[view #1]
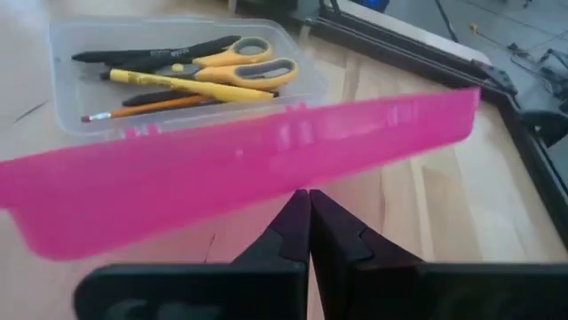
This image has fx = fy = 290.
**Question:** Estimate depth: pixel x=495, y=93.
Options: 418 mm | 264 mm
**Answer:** 418 mm

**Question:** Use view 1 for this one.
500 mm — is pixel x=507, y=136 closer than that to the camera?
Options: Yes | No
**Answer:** Yes

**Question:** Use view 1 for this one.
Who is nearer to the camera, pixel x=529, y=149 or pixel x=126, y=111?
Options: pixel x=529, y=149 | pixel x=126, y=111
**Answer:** pixel x=126, y=111

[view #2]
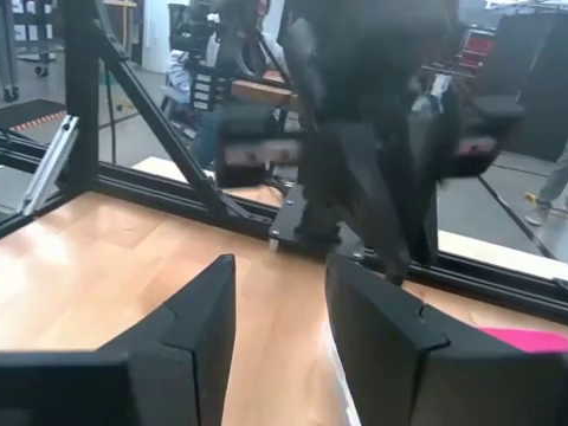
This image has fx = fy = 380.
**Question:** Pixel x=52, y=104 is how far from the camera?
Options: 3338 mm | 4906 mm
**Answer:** 3338 mm

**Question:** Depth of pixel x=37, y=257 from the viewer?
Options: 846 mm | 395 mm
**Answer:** 395 mm

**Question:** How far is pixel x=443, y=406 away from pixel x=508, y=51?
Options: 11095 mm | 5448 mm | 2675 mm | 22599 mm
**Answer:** 5448 mm

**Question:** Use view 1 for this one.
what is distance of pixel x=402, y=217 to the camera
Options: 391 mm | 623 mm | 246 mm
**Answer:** 246 mm

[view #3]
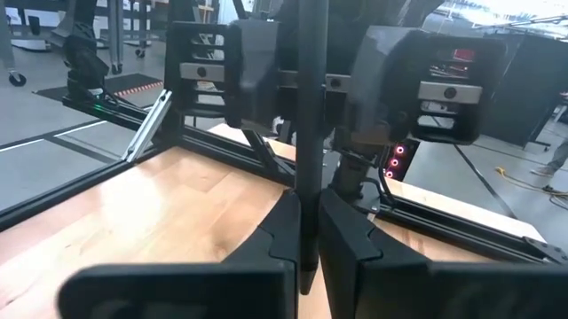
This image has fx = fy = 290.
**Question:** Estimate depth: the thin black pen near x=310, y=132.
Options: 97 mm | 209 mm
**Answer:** 97 mm

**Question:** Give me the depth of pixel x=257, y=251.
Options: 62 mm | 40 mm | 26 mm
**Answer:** 62 mm

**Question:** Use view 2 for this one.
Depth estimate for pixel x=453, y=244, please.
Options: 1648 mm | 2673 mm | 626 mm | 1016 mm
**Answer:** 626 mm

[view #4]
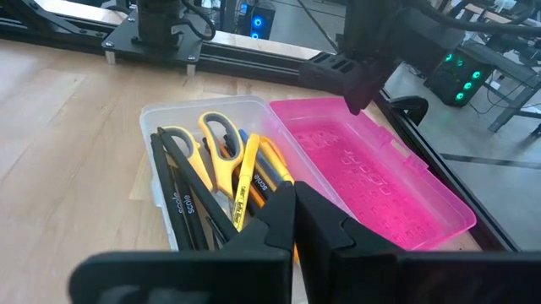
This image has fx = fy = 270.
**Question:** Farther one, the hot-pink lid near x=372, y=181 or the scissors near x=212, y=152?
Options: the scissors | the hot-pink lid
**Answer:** the hot-pink lid

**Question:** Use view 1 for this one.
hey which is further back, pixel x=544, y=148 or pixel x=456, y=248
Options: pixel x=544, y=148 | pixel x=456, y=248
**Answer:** pixel x=544, y=148

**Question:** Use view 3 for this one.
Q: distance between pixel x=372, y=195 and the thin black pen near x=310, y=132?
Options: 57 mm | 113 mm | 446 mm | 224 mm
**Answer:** 446 mm

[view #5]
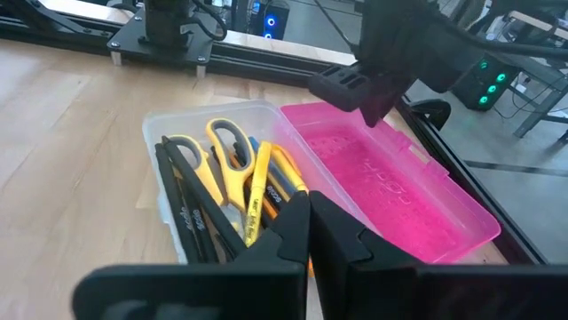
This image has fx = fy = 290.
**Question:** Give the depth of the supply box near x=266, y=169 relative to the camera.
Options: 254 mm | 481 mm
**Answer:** 254 mm

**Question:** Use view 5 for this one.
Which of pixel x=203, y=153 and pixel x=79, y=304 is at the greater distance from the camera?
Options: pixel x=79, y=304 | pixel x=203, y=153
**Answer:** pixel x=203, y=153

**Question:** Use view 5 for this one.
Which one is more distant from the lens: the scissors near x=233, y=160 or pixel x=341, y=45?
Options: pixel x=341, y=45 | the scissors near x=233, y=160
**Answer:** pixel x=341, y=45

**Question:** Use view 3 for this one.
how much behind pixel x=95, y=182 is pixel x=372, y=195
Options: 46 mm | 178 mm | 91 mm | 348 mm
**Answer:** 91 mm

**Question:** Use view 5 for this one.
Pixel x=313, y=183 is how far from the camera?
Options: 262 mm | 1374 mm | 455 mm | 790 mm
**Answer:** 262 mm

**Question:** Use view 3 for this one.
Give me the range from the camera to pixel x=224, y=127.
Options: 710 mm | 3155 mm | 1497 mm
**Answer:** 710 mm

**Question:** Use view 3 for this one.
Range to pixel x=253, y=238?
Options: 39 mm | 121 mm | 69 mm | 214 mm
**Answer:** 69 mm

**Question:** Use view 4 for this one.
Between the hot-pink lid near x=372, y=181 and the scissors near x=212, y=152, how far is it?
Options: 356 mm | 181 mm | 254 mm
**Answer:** 181 mm

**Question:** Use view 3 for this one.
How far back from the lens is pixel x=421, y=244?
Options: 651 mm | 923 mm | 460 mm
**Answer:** 460 mm

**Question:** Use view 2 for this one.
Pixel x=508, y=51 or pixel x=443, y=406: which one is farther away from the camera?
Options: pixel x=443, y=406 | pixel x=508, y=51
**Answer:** pixel x=508, y=51

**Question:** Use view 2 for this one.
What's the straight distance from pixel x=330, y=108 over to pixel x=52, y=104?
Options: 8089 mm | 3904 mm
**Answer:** 3904 mm

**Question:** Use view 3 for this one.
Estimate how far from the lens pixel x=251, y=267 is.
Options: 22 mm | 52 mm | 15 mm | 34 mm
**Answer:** 34 mm

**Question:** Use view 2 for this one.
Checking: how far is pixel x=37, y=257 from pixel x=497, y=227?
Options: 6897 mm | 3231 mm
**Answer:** 3231 mm

